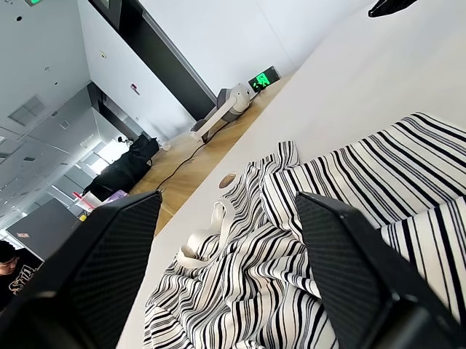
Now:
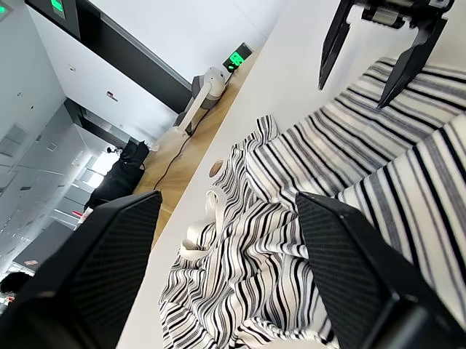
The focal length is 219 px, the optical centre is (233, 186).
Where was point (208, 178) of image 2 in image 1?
[218, 189]
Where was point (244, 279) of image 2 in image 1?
[242, 299]
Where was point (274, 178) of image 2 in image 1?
[288, 205]
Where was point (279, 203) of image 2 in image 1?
[289, 231]
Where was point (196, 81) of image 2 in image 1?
[222, 93]
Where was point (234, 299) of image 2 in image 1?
[229, 318]
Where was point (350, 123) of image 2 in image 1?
[374, 169]
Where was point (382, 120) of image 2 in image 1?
[408, 173]
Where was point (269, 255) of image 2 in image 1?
[271, 280]
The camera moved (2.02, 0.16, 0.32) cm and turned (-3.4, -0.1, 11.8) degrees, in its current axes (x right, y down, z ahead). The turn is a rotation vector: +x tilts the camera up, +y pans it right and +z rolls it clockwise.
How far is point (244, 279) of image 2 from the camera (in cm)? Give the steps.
In image 1: (242, 299)
Lens distortion: small
Corrected for the turn = (242, 299) rotated by (3.4, 0.1, -11.8) degrees = (263, 279)
Parallax in x = 263 - 244 = 19 px
Pixels from centre = 263 - 233 = 30 px
Depth = (focal length × move right - pixels from centre × move ahead) / parallax = (219 × 2.02 - 30 × 0.32) / 19 = (442.38 - 9.6) / 19 = 432.78 / 19 = 22.8 cm
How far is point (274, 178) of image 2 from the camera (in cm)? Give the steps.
In image 1: (288, 205)
Lens distortion: small
Corrected for the turn = (288, 205) rotated by (3.4, 0.1, -11.8) degrees = (290, 180)
Parallax in x = 290 - 274 = 16 px
Pixels from centre = 290 - 233 = 57 px
Depth = (focal length × move right - pixels from centre × move ahead) / parallax = (219 × 2.02 - 57 × 0.32) / 16 = (442.38 - 18.24) / 16 = 424.14 / 16 = 26.5 cm
